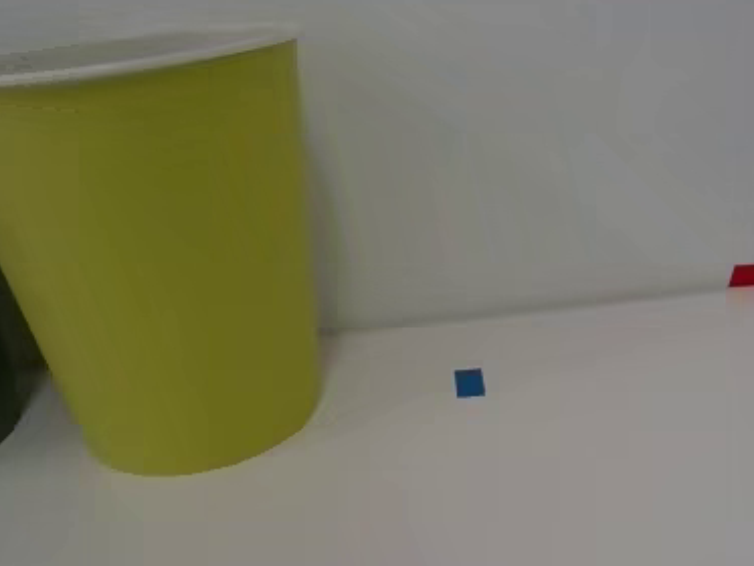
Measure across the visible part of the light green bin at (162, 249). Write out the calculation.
Physical span ≈ 28.0 cm
Edge pixels: (117, 45), (157, 476)
Span in pixels = √((157 - 117)² + (476 - 45)²) = 433 px
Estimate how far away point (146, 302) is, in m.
0.41
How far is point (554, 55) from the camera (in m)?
0.54
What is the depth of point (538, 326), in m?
0.61
